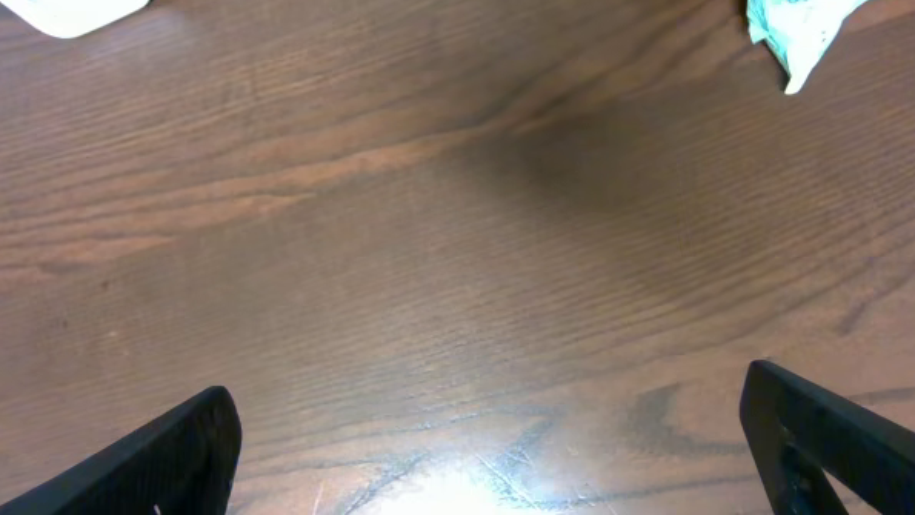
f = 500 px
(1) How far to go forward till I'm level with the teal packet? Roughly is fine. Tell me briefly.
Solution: Approximately 250 mm.
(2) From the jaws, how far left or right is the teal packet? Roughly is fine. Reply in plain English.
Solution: 188 mm to the right to line up with the teal packet.
